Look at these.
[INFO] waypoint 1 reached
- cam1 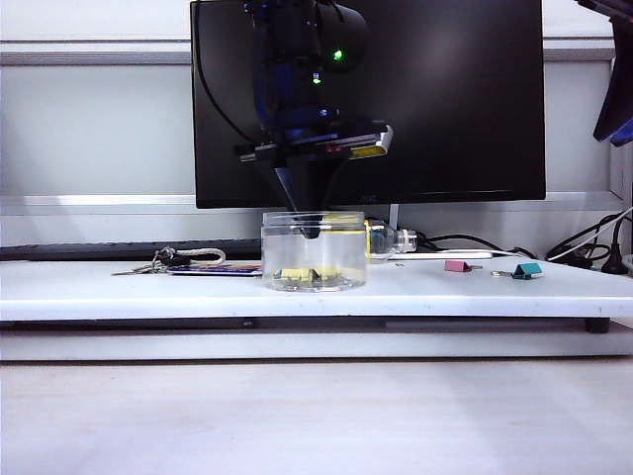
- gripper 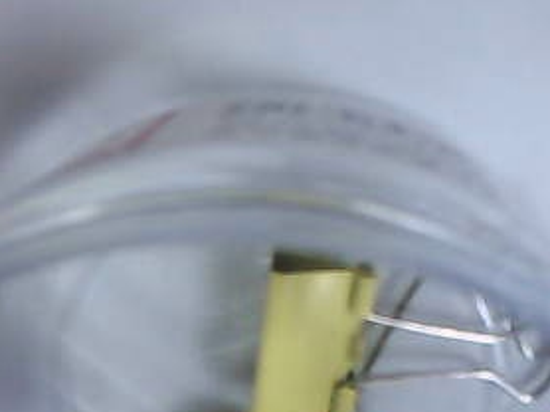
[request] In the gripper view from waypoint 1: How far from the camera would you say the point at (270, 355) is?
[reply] 130 mm
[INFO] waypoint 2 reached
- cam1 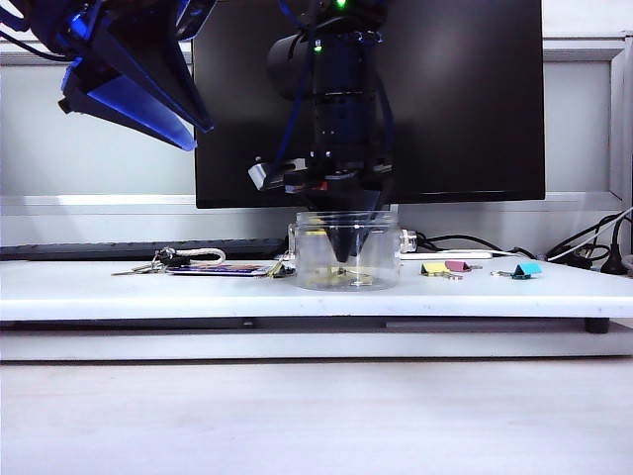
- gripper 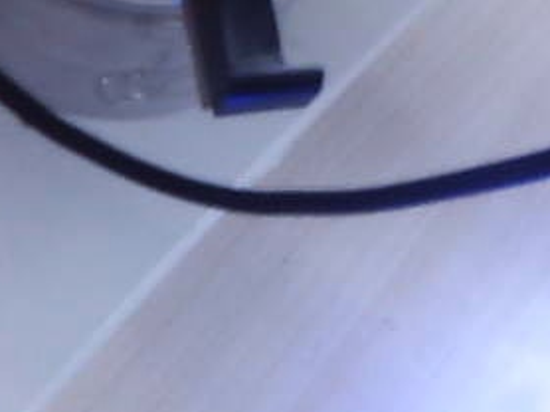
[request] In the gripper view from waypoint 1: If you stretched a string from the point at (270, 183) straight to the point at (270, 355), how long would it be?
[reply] 25 mm
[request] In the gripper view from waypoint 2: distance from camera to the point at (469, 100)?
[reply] 343 mm
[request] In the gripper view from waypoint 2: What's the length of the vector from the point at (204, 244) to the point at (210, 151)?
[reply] 61 mm
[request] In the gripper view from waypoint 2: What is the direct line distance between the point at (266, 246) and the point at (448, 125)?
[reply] 88 mm
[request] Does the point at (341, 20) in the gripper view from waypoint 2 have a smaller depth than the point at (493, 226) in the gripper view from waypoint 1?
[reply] No
